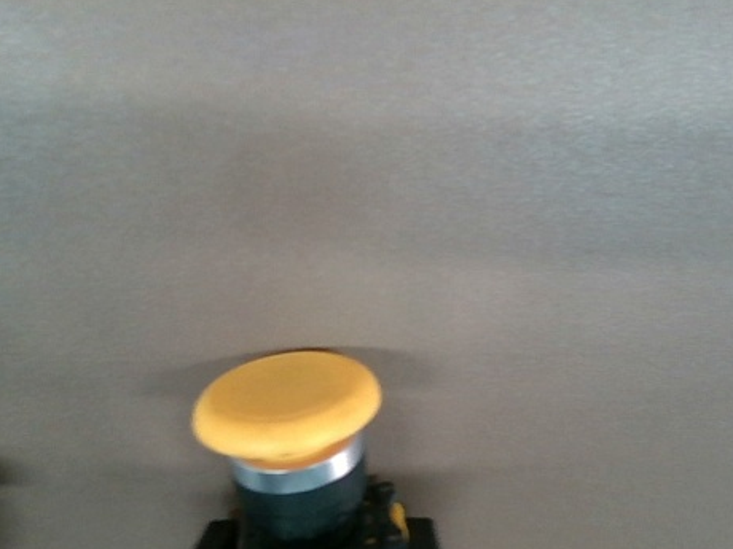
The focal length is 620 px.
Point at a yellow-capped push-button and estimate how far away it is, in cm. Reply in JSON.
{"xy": [279, 412], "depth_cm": 12.6}
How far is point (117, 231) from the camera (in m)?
0.13
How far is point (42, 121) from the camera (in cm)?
12.7
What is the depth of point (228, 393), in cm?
13.2
